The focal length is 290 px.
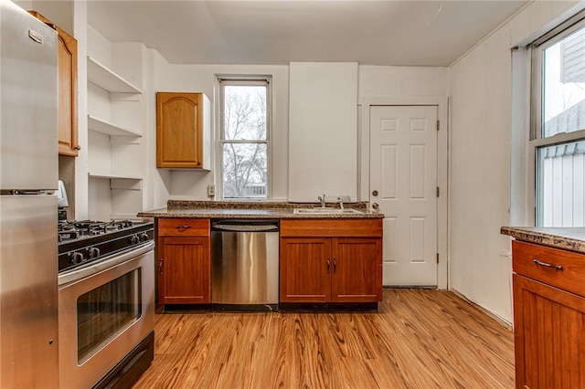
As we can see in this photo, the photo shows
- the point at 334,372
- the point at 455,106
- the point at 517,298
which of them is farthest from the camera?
the point at 455,106

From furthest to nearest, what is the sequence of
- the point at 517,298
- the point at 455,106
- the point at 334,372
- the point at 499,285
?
the point at 455,106 > the point at 499,285 > the point at 334,372 > the point at 517,298

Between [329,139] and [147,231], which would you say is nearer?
[147,231]

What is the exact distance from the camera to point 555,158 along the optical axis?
209 cm

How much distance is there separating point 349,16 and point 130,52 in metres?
2.05

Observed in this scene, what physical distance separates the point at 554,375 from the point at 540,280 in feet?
1.20

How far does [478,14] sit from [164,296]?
3452mm

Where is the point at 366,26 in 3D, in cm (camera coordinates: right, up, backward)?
(63, 142, -246)

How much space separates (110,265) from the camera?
55.6 inches

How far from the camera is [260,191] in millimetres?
3336

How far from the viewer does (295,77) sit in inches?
125

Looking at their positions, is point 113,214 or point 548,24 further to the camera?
point 113,214

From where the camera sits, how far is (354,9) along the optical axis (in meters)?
2.23

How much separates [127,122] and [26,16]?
1963 millimetres

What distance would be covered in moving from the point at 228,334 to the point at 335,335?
0.81 metres

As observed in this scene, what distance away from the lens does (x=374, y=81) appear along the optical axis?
3264 mm

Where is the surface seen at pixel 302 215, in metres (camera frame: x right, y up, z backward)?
(0.08, -0.18, -2.56)

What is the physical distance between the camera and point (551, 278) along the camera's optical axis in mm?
1180

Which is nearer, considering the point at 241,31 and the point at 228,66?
the point at 241,31

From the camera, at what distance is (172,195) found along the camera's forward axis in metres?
3.28

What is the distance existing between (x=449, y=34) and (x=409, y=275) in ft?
7.97

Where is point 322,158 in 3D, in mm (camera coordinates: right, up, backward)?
(325, 395, -3197)

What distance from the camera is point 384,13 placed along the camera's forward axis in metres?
2.28
